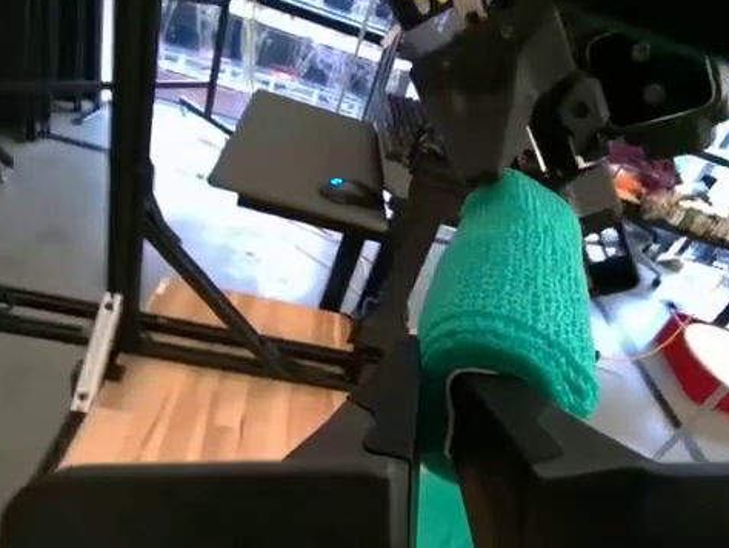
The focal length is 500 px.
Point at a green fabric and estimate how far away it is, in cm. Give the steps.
Pixel: (505, 324)
Opposite edges: (422, 359), (594, 359)
Apparent size = 594 - 422 = 172 px
Physical size ≈ 3.2 cm
Depth = focal length * physical size / apparent size = 500 * 3.2 / 172 = 9.3 cm
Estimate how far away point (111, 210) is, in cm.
57.7
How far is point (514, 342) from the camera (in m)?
0.088
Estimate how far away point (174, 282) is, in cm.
84.8
